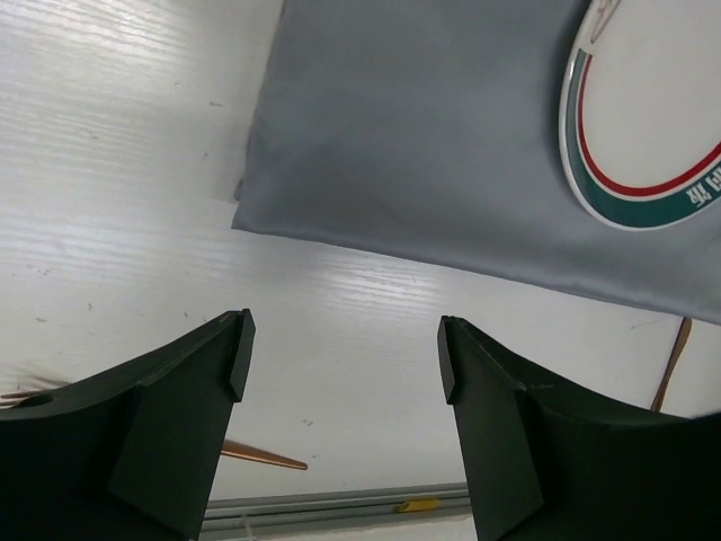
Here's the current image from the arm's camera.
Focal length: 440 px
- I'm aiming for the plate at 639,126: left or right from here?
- Right.
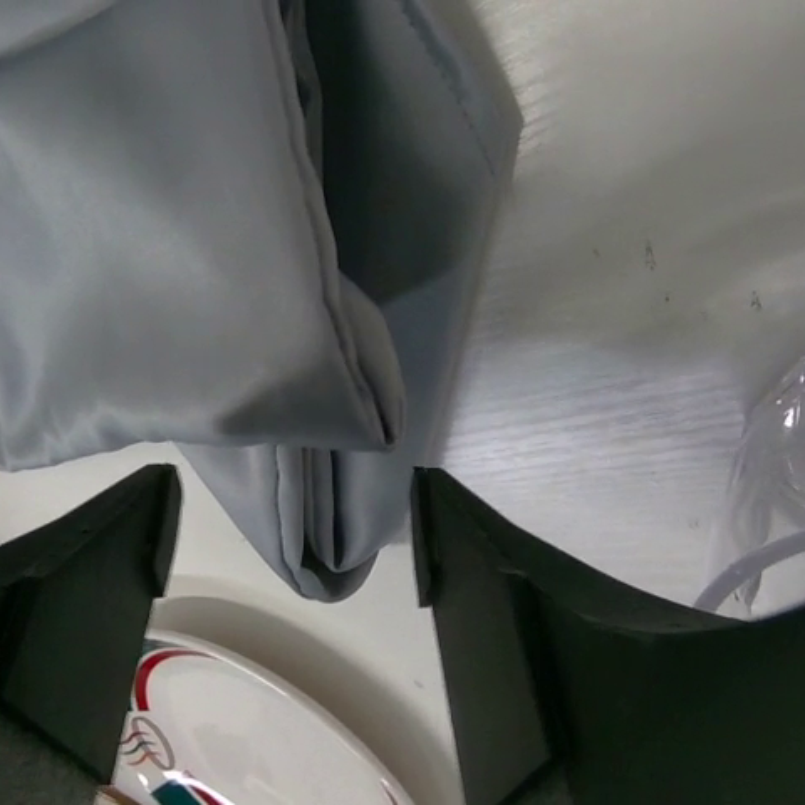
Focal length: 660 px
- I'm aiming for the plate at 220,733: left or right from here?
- Left.
